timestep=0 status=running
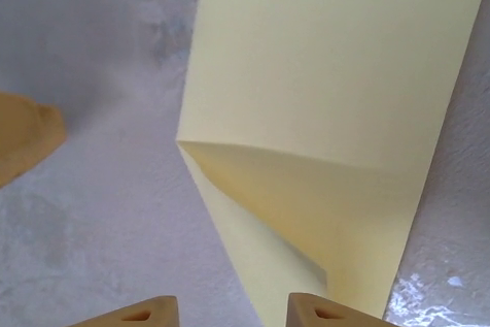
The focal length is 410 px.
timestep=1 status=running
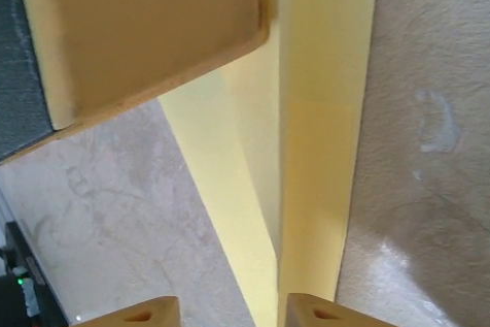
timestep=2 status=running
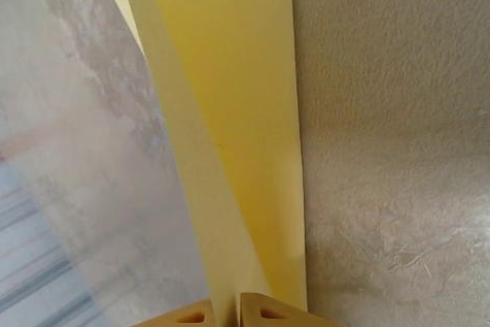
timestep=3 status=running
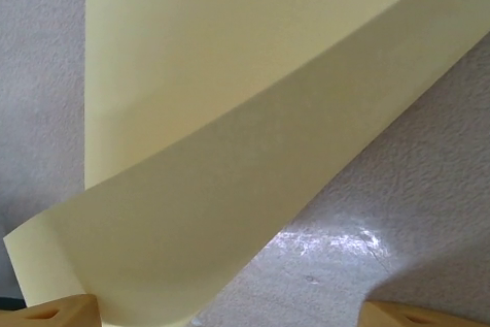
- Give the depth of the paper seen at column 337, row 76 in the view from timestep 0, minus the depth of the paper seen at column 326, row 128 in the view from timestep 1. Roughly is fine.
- 1 inch
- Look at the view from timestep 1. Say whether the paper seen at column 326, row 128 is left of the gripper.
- No
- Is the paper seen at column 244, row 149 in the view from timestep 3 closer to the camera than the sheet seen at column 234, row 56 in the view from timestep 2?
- Yes
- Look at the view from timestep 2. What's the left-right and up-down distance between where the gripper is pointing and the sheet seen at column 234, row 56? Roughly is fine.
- 0 inches to the left / 2 inches up
